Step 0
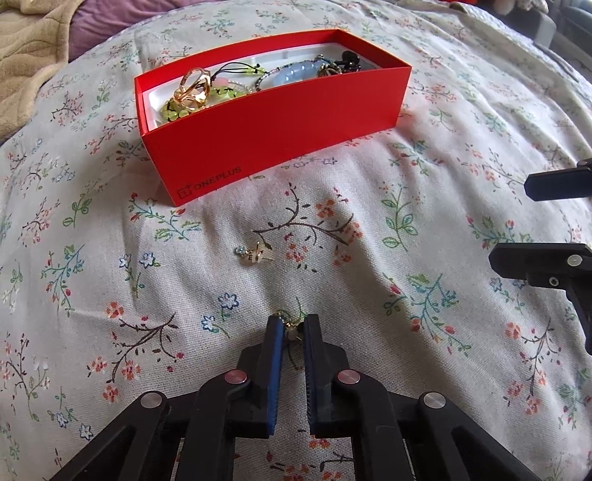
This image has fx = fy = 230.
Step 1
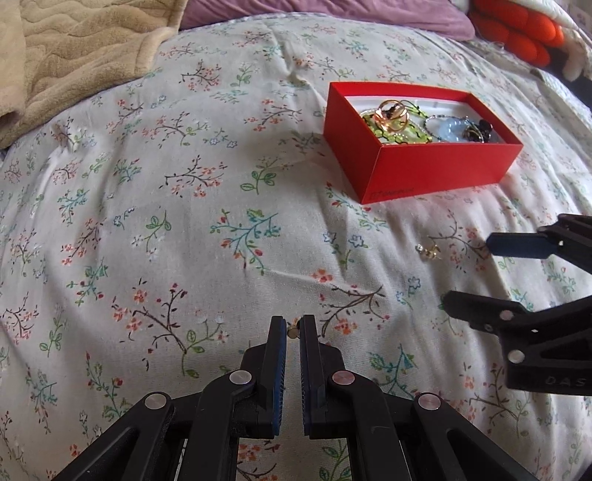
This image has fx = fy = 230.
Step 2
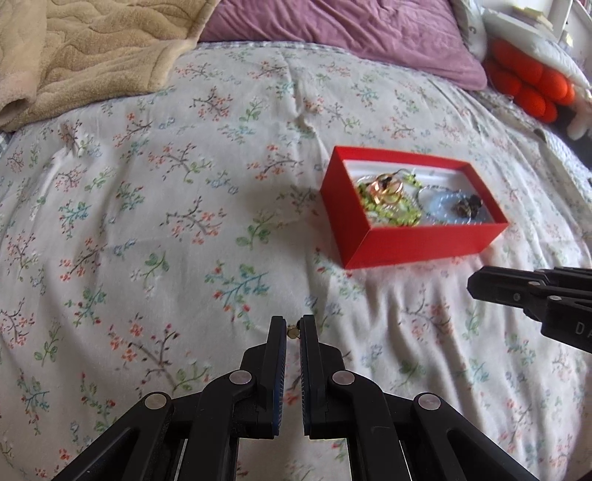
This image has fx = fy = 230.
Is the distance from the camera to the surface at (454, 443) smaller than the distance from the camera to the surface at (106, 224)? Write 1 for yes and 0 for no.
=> 1
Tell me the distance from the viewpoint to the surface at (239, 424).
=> About 2.5 inches.
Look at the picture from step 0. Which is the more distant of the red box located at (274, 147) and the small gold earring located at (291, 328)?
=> The red box is the farther one.
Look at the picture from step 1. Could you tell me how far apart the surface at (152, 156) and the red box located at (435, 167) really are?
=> approx 9.9 inches
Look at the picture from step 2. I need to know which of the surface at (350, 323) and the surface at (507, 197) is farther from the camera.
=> The surface at (507, 197) is the more distant one.
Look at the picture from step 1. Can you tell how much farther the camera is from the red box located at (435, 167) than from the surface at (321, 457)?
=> Looks like 3.1 inches.
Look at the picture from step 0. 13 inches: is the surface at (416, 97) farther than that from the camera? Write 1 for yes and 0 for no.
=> 0
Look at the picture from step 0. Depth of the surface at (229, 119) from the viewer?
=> The depth is 5.0 inches.
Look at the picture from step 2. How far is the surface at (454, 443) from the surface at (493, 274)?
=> They're about 5.0 inches apart.
